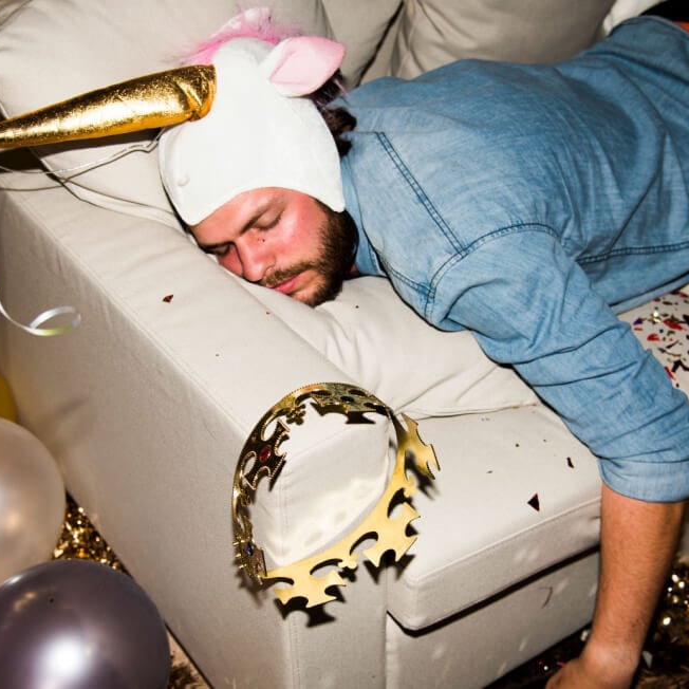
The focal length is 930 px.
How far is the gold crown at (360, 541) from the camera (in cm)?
112.1
